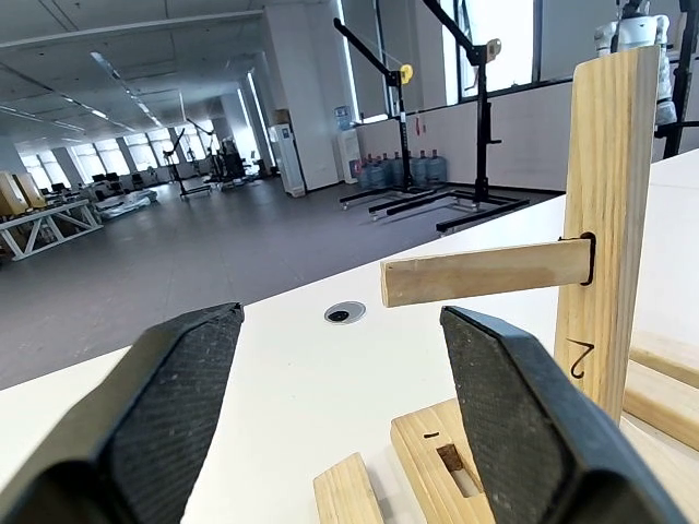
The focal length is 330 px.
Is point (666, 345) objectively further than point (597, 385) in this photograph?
Yes

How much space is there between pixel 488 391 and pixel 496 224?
617mm

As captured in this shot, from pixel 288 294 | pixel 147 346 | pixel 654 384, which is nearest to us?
pixel 147 346

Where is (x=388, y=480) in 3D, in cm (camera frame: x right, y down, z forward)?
(2.7, 13.4, 22.8)

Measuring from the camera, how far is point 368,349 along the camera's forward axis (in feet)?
1.18

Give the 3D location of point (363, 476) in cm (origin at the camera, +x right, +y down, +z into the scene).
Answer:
(0.9, 12.1, 21.1)

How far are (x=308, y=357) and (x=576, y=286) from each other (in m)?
0.26

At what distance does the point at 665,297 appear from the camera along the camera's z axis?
346 mm

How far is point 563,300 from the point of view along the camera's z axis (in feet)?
0.67

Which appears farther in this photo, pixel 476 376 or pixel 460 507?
pixel 460 507

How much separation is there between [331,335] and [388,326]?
0.225 ft

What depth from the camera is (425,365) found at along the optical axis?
0.32 meters

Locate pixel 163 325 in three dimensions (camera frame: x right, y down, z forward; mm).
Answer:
(-40, 9, 71)

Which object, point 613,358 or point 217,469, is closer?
point 613,358

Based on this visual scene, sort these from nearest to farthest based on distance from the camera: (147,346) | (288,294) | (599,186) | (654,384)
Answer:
(147,346), (599,186), (654,384), (288,294)

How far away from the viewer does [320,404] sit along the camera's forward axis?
301mm

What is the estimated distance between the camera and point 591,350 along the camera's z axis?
7.72 inches

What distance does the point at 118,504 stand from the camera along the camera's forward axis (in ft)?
0.16

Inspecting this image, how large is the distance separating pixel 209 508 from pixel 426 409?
0.17 metres

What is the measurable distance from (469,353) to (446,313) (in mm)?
17

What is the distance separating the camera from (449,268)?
0.544 ft

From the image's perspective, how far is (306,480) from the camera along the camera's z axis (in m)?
0.24

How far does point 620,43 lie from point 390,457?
2055 mm
